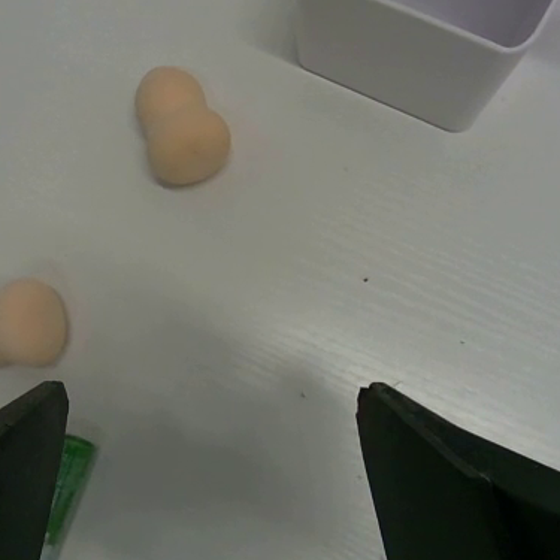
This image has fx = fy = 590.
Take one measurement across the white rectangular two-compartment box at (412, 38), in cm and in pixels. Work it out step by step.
Physical span ≈ 9.8 cm
Edges: (297, 38), (533, 38)
Span in pixels = 533 − 297 = 236 px
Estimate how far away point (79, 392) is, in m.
0.28
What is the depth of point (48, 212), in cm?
29.2
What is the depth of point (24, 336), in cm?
25.2
